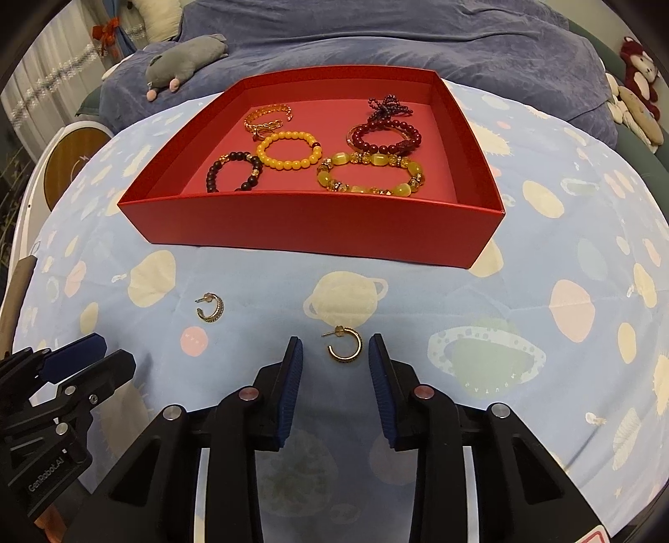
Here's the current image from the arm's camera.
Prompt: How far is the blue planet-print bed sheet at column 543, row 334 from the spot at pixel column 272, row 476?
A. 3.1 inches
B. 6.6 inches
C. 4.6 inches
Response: B

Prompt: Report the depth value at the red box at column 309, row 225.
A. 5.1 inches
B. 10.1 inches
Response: A

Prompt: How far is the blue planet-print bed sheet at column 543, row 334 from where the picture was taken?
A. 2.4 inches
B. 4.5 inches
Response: B

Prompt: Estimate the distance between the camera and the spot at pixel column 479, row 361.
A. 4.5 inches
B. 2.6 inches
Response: A

